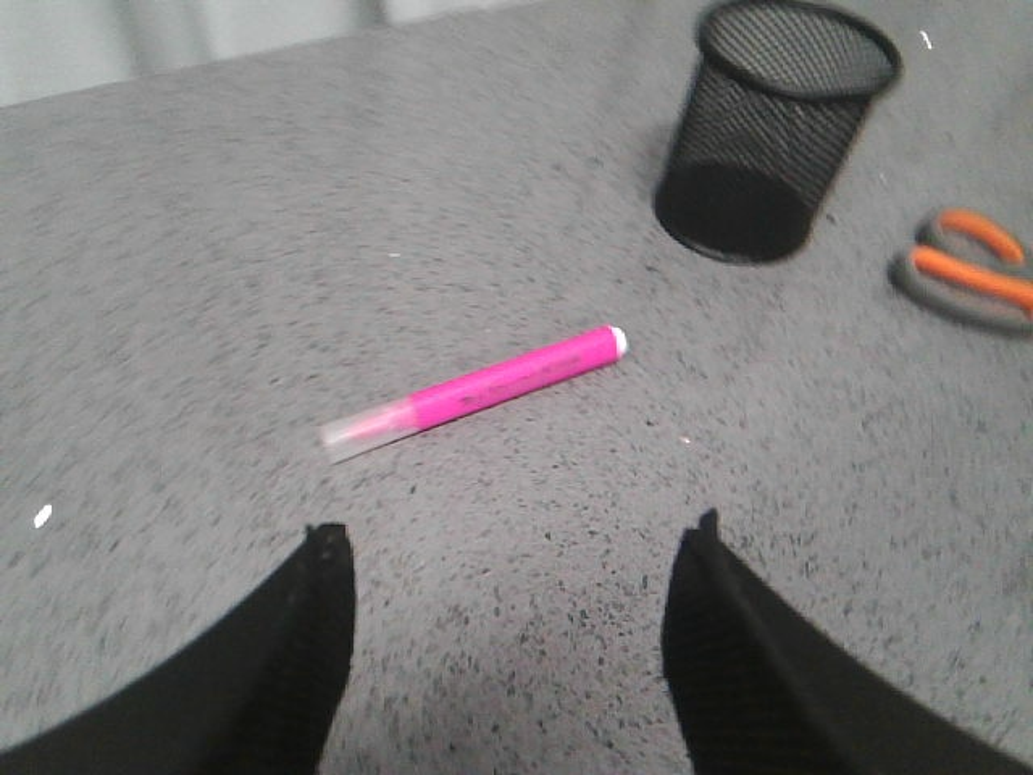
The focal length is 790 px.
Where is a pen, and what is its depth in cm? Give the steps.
Pixel: (475, 391)
Edges: (323, 446), (625, 337)
Apparent size = √((625 − 323)² + (446 − 337)²) = 321 px
Actual size ≈ 13.1 cm
Depth = focal length × actual size / apparent size = 790 × 13.1 / 321 = 32.2 cm
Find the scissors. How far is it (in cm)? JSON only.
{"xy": [966, 270], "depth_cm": 37.8}
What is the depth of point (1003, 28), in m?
0.565
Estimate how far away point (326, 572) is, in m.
0.094
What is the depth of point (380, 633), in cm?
26.2
